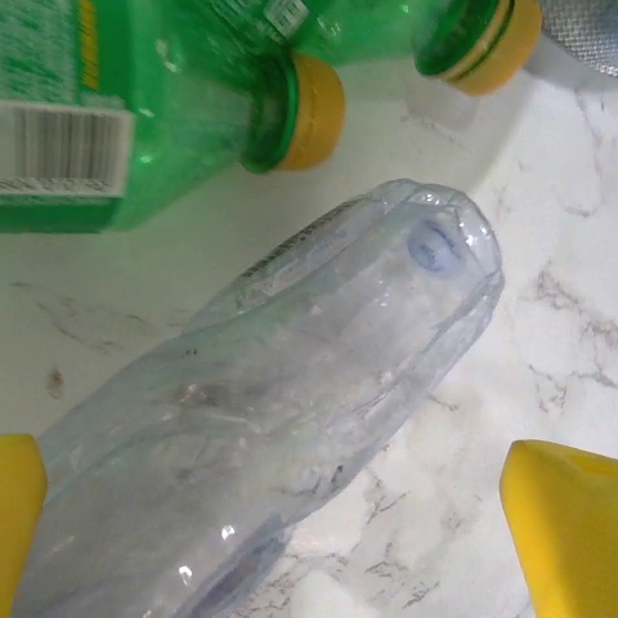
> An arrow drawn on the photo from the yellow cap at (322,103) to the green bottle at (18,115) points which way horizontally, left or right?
left
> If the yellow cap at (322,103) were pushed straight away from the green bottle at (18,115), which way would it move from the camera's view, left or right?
right
